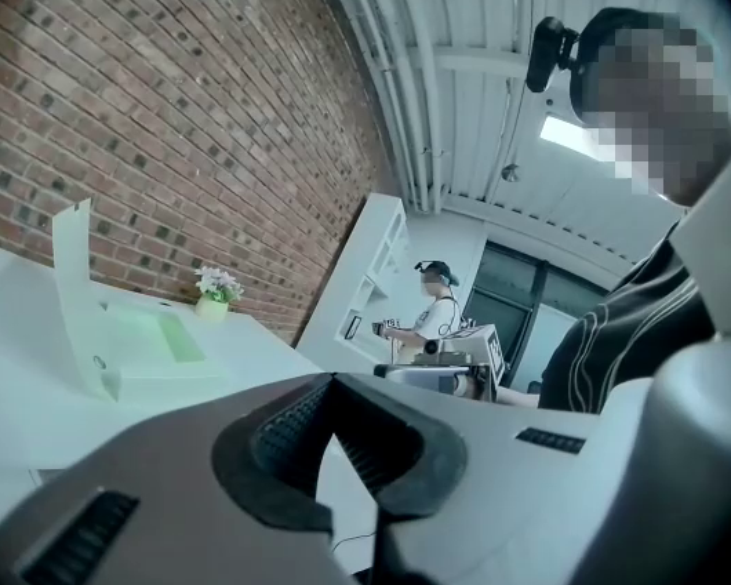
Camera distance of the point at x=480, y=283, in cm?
267.7 centimetres
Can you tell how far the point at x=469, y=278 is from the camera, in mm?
2469 millimetres
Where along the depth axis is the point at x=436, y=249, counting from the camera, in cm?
261.5 centimetres
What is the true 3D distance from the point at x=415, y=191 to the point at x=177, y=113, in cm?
244.5 centimetres
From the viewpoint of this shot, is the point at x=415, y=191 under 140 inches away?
Yes
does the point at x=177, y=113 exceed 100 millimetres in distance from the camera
Yes
